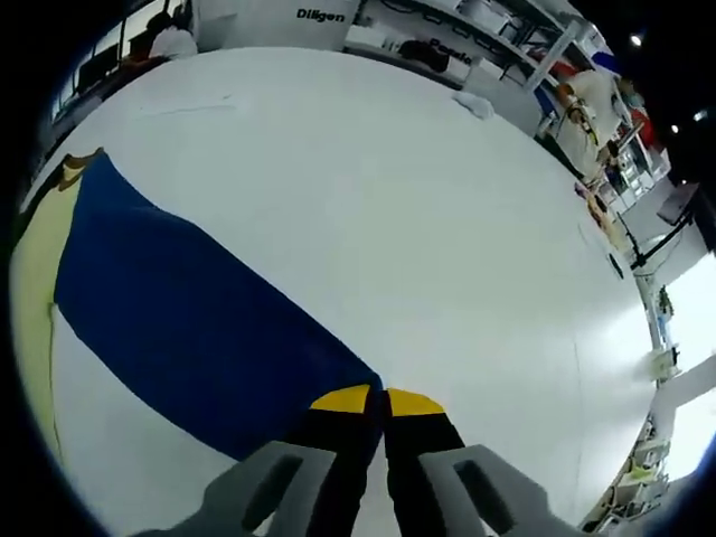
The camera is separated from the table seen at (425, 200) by 0.207 meters.
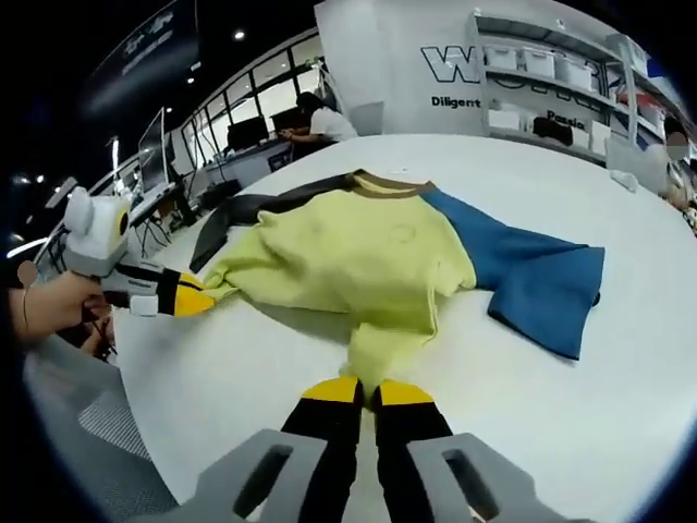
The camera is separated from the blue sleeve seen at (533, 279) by 0.153 meters.
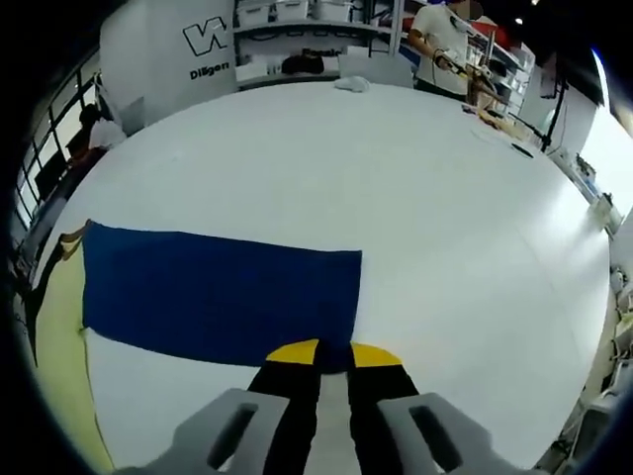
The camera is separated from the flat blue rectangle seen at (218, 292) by 0.133 meters.
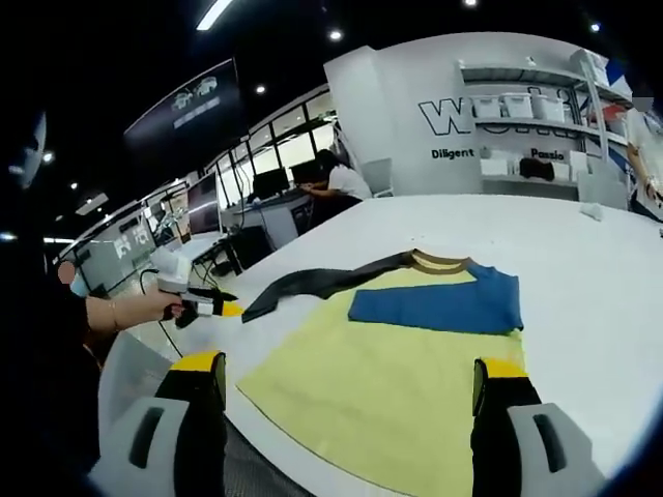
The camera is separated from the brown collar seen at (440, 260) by 0.445 meters.
